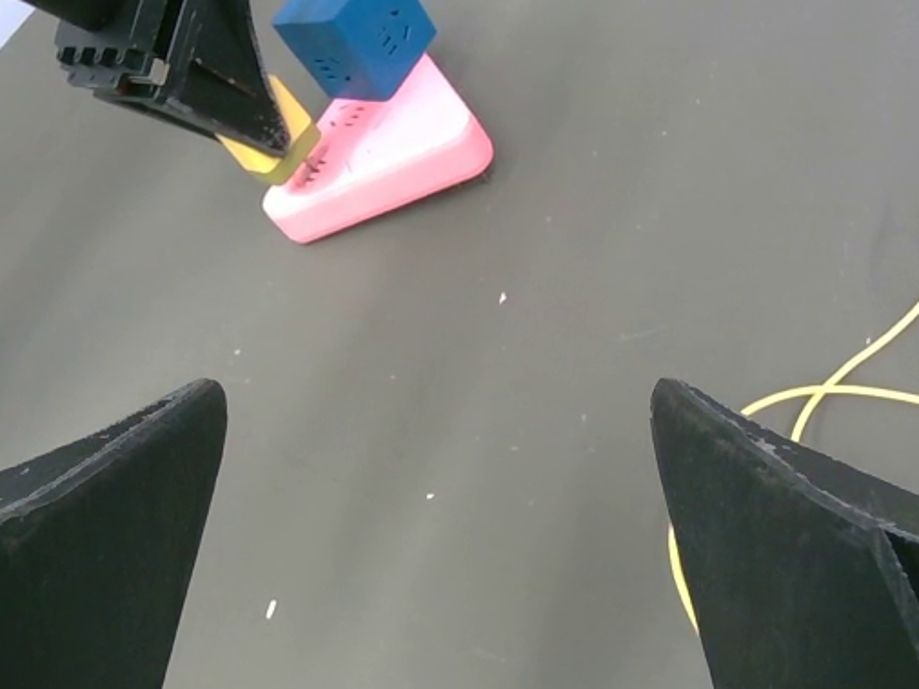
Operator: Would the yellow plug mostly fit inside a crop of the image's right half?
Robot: No
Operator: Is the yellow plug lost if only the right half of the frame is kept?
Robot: Yes
